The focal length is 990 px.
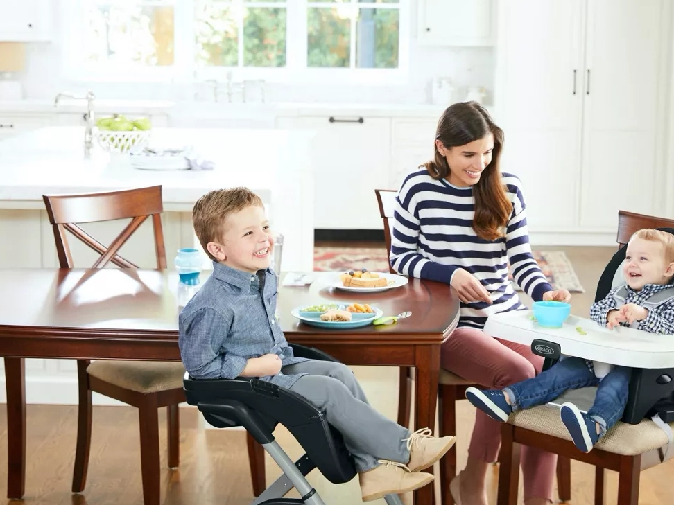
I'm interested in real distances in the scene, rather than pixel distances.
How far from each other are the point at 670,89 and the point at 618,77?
1.08ft

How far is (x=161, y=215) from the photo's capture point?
3.34 m

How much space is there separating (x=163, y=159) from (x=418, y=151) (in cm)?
313

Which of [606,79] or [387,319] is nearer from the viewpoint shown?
[387,319]

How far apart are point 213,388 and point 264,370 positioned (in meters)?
0.11

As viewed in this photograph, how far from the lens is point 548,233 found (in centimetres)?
655

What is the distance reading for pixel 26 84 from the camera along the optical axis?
23.0 feet

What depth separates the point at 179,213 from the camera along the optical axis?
334cm

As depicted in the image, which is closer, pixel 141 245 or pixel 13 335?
pixel 13 335

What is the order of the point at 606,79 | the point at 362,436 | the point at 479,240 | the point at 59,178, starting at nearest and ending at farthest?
the point at 362,436 < the point at 479,240 < the point at 59,178 < the point at 606,79

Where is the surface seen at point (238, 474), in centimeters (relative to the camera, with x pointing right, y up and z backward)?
(-29, -65, -293)

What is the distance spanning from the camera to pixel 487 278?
2622 millimetres

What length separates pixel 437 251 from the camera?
2629 mm

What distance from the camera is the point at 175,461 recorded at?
2.97 metres

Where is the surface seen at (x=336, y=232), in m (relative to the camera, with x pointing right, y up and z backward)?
(0.00, 0.14, -6.71)

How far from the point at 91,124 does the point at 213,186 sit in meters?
1.18

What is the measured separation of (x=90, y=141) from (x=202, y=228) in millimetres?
2153

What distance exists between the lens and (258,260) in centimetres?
204

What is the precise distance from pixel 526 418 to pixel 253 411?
0.61 metres

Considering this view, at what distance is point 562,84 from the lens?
6.32 metres

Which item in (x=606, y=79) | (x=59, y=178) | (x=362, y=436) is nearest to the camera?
(x=362, y=436)

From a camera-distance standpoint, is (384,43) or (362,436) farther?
(384,43)

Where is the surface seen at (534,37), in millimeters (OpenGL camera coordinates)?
(1248, 1360, -6265)
